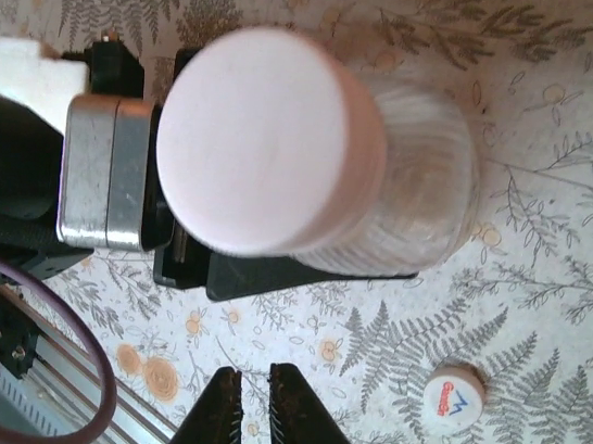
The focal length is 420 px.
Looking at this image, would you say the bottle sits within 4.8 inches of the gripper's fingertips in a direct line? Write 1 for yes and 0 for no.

1

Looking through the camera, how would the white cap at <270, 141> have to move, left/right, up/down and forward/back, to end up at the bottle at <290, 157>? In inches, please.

Right 0.1 inches, down 0.1 inches, back 0.1 inches

